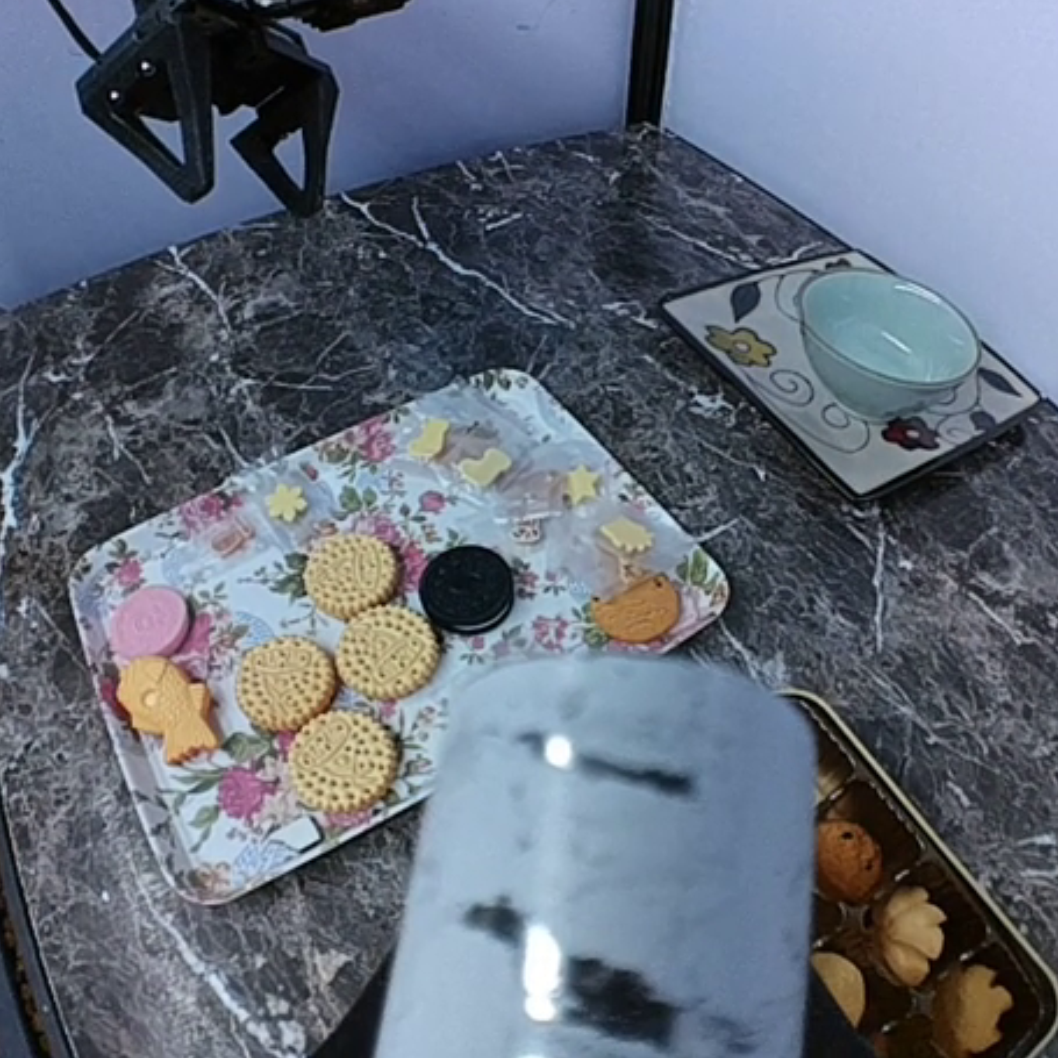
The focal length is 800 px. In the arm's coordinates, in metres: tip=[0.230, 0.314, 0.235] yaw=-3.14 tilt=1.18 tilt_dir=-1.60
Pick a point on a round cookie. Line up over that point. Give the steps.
Round cookie: at (284, 677)
Where the gripper would land: (595, 908)
Offset right in the picture ≈ -0.124 m
Offset up in the picture ≈ 0.143 m
Picture right, in the arm's axes = (cos(yaw), sin(yaw)) = (cos(-3.14), sin(-3.14)) = (-1.000, -0.002)
Picture up, in the arm's axes = (-sin(yaw), cos(yaw)) = (0.002, -1.000)
Move = offset right * picture right + offset up * picture up = -0.124 * (-1.000, -0.002) + 0.143 * (0.002, -1.000) = (0.124, -0.143) m
Target = tip + move = (0.230, 0.314) + (0.124, -0.143) = (0.354, 0.171) m
Length of the move = sqrt(0.124^2 + (-0.143)^2) = 0.189 m
Lined up to begin with (within 0.02 m)? 0.189 >= 0.02, so no
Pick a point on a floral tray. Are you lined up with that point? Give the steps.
Floral tray: at (224, 817)
Where the gripper would land: (595, 908)
Offset right in the picture ≈ -0.142 m
Offset up in the picture ≈ 0.077 m
Picture right, in the arm's axes = (cos(yaw), sin(yaw)) = (cos(-3.14), sin(-3.14)) = (-1.000, -0.002)
Picture up, in the arm's axes = (-sin(yaw), cos(yaw)) = (0.002, -1.000)
Move = offset right * picture right + offset up * picture up = -0.142 * (-1.000, -0.002) + 0.077 * (0.002, -1.000) = (0.142, -0.077) m
Target = tip + move = (0.230, 0.314) + (0.142, -0.077) = (0.372, 0.237) m
Length of the move = sqrt(0.142^2 + (-0.077)^2) = 0.162 m
Lined up (within 0.02 m)? 0.162 >= 0.02, so no
